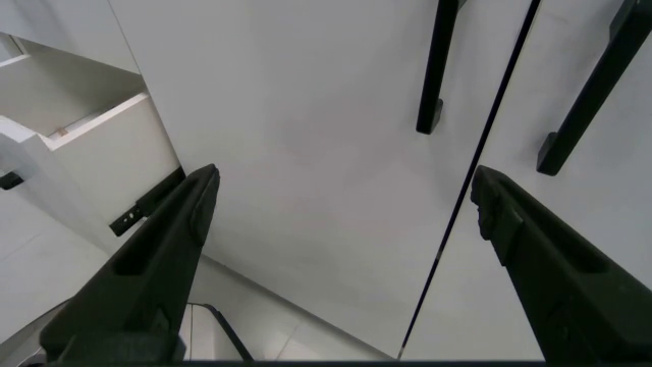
Looking through the camera, the point at [609, 268] is about 7.4 cm away.
From the white cabinet door at [305, 153] to the point at [609, 268] it is 27.9 cm.
The distance separating the point at [357, 40] and the point at [188, 58] is roughly 19.6 cm.
Given the point at [566, 210] and the white cabinet door at [305, 153], the farther one from the lens is the white cabinet door at [305, 153].
The depth at the point at [188, 58] is 33.6 cm.
The front-to-back separation from the point at [593, 287] back to the point at [189, 141] is 37.8 cm.
